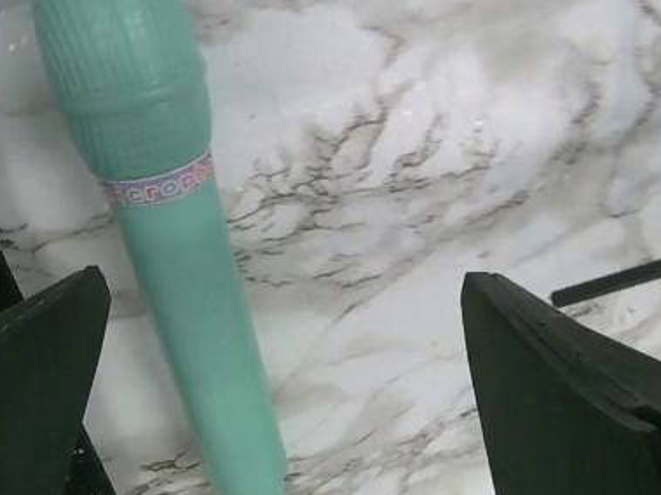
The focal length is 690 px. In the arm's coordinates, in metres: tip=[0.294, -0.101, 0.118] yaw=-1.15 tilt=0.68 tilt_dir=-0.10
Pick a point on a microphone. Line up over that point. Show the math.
Microphone: at (126, 68)
Spot straight below the gripper: (212, 202)
Gap right in the image ≈ -0.024 m
Gap up in the image ≈ 0.042 m
Image right, in the arm's axes = (cos(yaw), sin(yaw)) = (cos(-1.15), sin(-1.15)) = (0.408, -0.913)
Image up, in the arm's axes = (-sin(yaw), cos(yaw)) = (0.913, 0.408)
Move = gap right · image right + gap up · image up = -0.024 · (0.408, -0.913) + 0.042 · (0.913, 0.408) = (0.029, 0.039) m
New position = tip + move = (0.294, -0.101) + (0.029, 0.039) = (0.323, -0.062) m
Distance to move = √(0.029² + 0.039²) = 0.049 m
Lined up already (within 0.02 m)? 0.049 ≥ 0.02, so no
